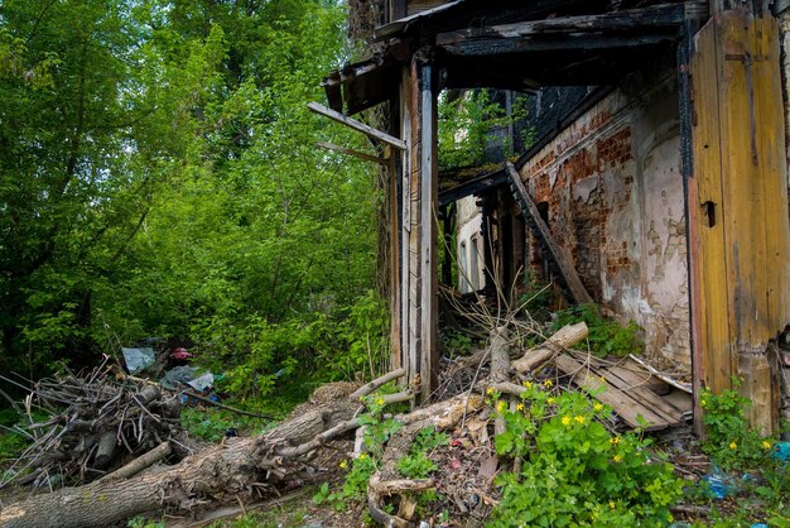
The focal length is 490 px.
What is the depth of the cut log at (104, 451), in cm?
460.5
